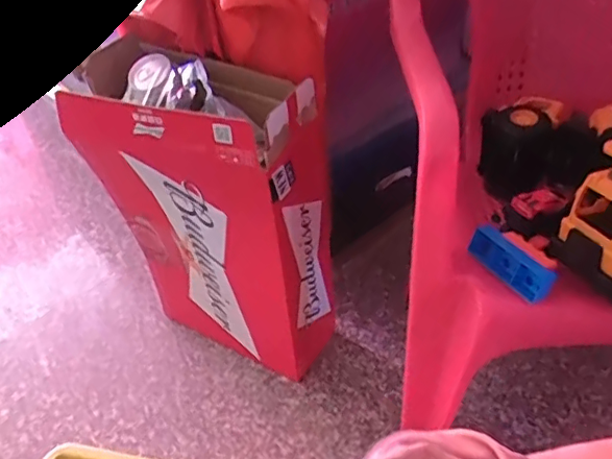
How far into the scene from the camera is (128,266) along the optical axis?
1.148 metres

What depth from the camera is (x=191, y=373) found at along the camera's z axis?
0.942 m

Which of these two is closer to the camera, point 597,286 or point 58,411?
point 597,286

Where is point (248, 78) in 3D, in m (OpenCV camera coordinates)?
(-0.067, -0.176, 0.690)

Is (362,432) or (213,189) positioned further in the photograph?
(362,432)

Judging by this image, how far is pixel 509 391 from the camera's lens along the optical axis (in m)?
0.898

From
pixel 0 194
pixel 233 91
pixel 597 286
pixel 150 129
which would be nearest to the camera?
pixel 597 286

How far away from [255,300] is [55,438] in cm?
36.9

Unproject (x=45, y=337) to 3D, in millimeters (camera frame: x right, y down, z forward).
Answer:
(-447, 185, 1012)

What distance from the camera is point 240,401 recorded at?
899 mm

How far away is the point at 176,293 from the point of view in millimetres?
945

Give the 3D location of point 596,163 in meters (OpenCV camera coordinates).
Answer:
(0.286, -0.065, 0.580)

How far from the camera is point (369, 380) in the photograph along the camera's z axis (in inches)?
36.27

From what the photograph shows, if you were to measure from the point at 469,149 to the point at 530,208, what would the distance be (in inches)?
7.71

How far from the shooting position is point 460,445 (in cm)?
23.0

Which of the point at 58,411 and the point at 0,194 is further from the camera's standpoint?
the point at 0,194

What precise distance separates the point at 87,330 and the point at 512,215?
2.413ft

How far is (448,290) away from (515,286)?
0.067m

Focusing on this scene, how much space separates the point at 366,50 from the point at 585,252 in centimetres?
39.1

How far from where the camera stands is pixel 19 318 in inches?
41.10

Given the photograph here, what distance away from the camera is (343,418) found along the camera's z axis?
2.856 feet

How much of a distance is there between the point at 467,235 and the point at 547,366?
42.7 cm

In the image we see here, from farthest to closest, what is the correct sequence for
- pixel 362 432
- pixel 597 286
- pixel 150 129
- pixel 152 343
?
pixel 152 343 → pixel 362 432 → pixel 150 129 → pixel 597 286
